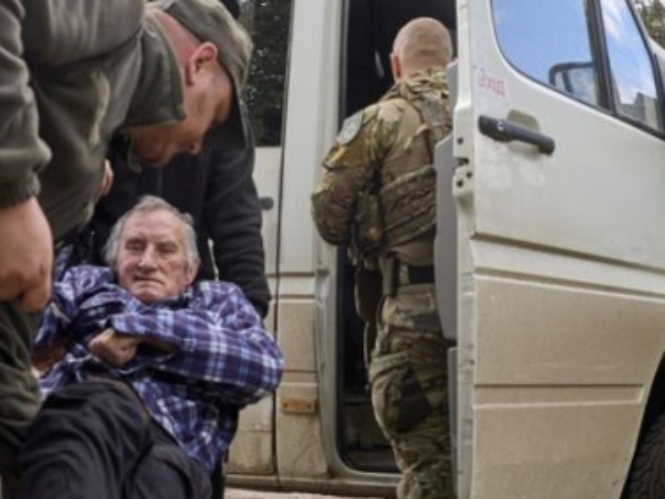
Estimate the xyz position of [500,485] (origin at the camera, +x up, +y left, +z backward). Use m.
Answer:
(-0.63, -0.45, -3.24)

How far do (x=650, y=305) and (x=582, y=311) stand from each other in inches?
13.0

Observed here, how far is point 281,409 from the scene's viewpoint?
4.21 m

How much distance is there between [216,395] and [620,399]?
1479mm

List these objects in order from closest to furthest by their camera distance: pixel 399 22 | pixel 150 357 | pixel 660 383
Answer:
pixel 150 357, pixel 660 383, pixel 399 22

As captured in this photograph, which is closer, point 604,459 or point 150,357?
point 150,357

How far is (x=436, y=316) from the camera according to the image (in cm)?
358

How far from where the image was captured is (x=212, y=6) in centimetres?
235

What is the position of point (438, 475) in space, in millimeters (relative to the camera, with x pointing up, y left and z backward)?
(-660, -309, -3524)

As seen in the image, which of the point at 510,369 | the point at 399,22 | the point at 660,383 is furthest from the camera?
the point at 399,22

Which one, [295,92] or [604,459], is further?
[295,92]

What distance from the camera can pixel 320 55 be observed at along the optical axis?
4.32 meters

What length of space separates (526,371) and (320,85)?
1.47m

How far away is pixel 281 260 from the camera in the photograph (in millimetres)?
4242

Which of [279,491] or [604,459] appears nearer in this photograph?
[604,459]

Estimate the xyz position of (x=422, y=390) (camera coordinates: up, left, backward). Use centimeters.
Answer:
(-42, -26, -356)

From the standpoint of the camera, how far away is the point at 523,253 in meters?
3.29

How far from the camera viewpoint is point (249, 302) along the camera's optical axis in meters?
3.21

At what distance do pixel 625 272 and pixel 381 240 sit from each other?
737mm

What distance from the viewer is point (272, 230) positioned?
4.26 m

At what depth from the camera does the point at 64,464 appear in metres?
2.15

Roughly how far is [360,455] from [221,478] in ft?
3.01

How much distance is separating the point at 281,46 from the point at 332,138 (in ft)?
1.31
